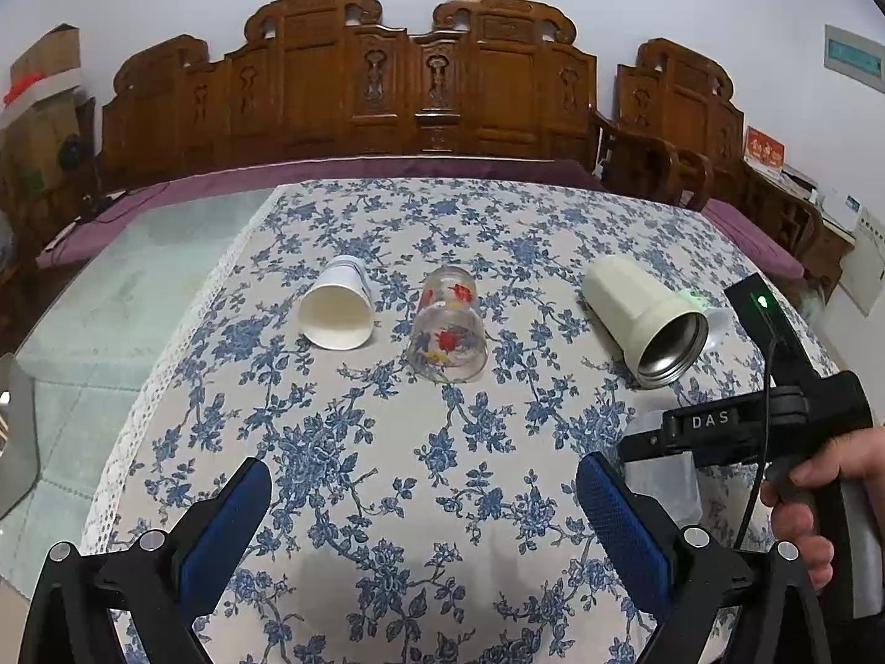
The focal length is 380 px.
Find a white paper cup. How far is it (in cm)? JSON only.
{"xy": [337, 306], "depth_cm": 33.0}
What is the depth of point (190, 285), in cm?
44.3
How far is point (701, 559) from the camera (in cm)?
5.7
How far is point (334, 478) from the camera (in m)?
0.26
